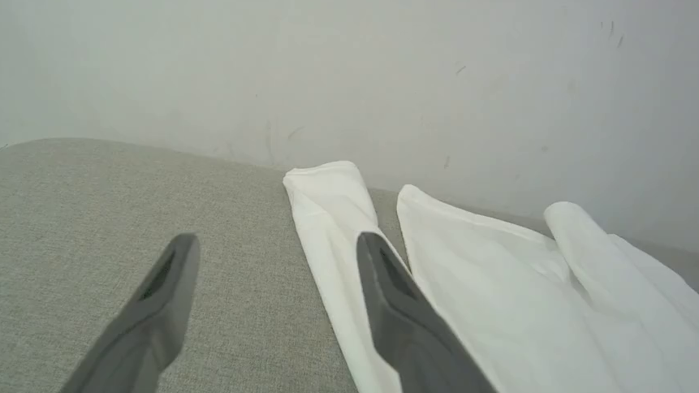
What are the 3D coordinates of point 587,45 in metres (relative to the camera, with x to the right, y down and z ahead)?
(0.318, -0.204, 0.583)

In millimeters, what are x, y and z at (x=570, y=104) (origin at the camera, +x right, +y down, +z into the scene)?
(314, -132, 618)

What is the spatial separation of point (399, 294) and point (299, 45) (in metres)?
0.54

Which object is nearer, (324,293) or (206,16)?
(324,293)

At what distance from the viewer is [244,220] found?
13.90 inches

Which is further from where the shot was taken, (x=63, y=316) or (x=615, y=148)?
(x=615, y=148)

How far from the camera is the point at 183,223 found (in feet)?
1.07

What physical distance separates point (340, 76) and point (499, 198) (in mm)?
326

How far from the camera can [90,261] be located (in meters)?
0.26

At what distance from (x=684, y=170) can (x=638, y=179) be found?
0.07 m

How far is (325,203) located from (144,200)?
17.3 cm

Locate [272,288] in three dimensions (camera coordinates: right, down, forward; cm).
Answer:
(-5.6, 6.7, 27.9)

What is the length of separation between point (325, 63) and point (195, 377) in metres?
0.48

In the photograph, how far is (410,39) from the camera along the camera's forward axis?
1.875ft

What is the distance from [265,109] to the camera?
1.991 feet

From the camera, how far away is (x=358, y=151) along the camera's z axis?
64.1cm

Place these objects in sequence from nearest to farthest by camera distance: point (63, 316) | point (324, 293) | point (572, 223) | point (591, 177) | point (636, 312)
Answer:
point (63, 316) < point (324, 293) < point (636, 312) < point (572, 223) < point (591, 177)

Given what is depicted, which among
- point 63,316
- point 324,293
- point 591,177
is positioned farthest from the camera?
point 591,177

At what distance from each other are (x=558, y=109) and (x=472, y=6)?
0.20 m

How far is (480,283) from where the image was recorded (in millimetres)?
334

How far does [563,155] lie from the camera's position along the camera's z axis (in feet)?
2.14

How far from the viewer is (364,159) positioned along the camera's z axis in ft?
2.12

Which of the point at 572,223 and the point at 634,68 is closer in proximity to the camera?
the point at 572,223
